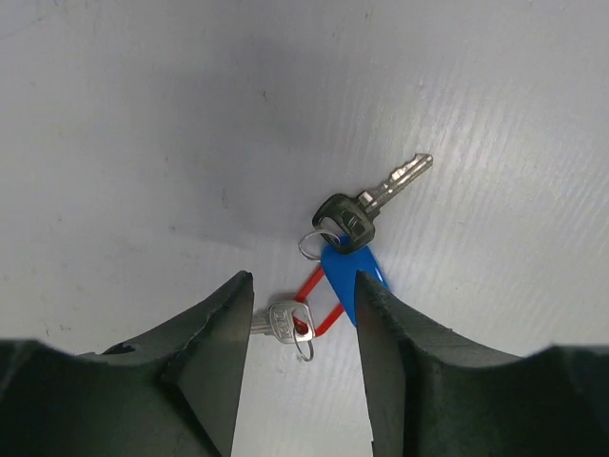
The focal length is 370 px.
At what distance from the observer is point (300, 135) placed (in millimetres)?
143

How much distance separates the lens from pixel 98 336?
19.4 centimetres

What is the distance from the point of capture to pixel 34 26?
0.133 metres

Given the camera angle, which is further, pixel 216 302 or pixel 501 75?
pixel 501 75

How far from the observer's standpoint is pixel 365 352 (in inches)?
4.82

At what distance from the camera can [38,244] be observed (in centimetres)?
17.2

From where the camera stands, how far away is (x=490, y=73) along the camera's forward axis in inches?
5.09

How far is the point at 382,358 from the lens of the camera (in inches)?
3.78

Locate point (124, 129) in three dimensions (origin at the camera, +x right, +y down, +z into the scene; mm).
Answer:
(-71, -41, 146)

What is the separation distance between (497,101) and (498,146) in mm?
16

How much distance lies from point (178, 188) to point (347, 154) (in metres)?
0.071

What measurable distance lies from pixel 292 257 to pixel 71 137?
0.103 m

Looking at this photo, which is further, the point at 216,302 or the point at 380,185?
the point at 380,185

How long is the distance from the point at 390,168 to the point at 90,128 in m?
0.120

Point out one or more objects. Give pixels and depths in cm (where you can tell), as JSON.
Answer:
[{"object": "blue tag", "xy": [351, 274]}, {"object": "silver key", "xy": [286, 322], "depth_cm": 18.0}, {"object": "red loop tag", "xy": [319, 304], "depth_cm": 17.5}]

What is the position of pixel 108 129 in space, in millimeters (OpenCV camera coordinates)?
(-78, -41, 147)

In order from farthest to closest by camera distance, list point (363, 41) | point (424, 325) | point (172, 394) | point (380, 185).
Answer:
point (380, 185) → point (363, 41) → point (424, 325) → point (172, 394)

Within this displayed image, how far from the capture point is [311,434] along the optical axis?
0.214m
